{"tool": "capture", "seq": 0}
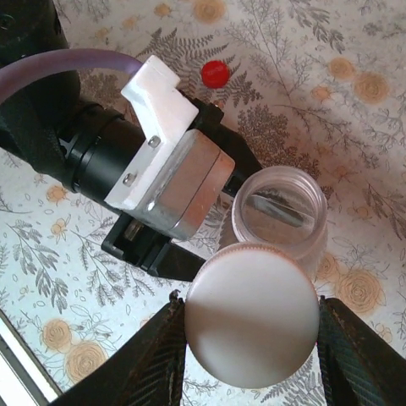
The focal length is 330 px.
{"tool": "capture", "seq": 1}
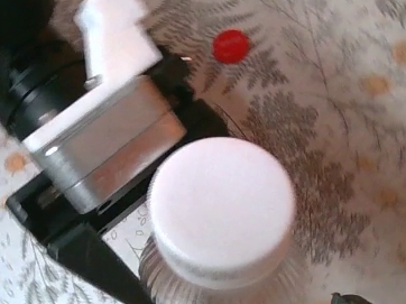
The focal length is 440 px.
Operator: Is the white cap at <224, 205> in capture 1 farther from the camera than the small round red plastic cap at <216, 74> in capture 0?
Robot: No.
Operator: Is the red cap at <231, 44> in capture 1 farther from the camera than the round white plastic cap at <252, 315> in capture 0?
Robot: Yes.
